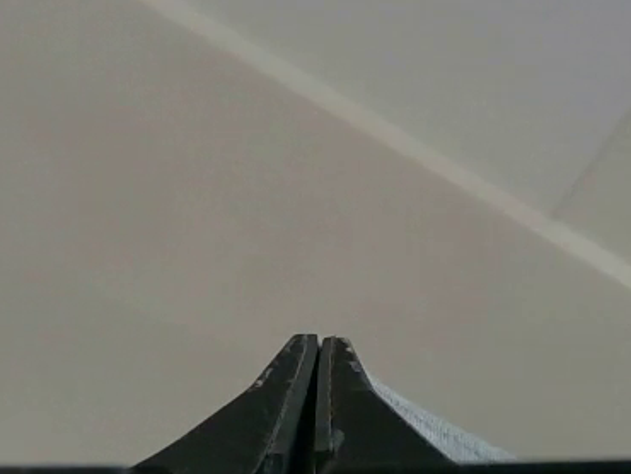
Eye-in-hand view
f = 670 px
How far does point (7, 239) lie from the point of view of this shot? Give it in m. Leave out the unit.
0.578
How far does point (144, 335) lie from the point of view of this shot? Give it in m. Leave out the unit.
0.617
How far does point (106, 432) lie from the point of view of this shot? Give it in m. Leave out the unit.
0.659
